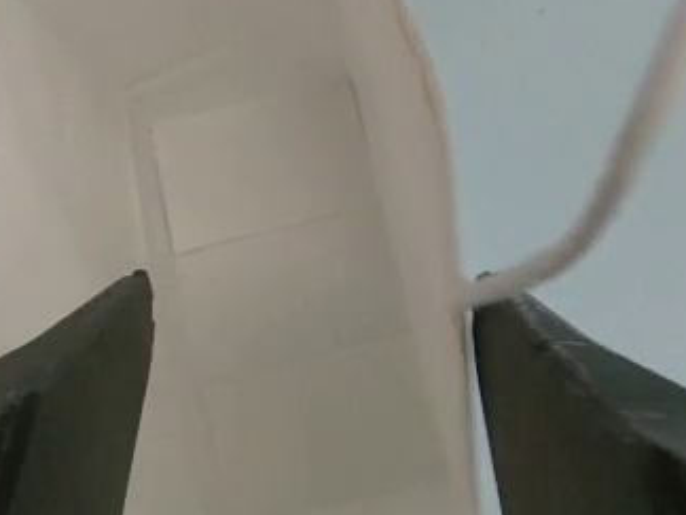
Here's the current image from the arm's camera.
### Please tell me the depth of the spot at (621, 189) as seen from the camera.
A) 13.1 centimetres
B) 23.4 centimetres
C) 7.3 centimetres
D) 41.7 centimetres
D

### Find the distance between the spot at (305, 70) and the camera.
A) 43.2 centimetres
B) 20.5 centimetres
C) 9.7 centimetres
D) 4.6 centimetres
A

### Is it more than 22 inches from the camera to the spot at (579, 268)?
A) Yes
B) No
B

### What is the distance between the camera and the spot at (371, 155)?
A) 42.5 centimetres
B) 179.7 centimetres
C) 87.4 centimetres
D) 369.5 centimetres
A

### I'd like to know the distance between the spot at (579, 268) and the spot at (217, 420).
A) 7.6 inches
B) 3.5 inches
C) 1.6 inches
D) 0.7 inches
A

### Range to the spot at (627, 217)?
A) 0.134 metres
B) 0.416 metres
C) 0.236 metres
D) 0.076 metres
B

